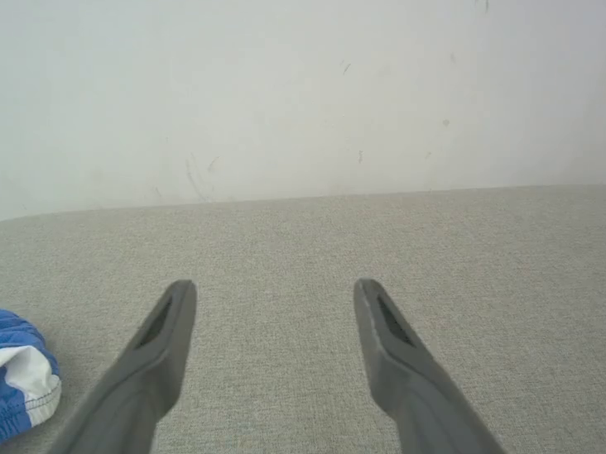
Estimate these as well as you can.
1. I'd like the distance from the camera to the spot at pixel (129, 230).
43.4 centimetres
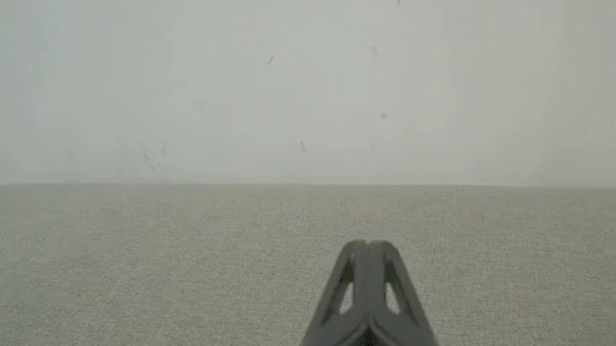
2. I'd like the distance from the camera to the spot at pixel (23, 313).
36.6 centimetres
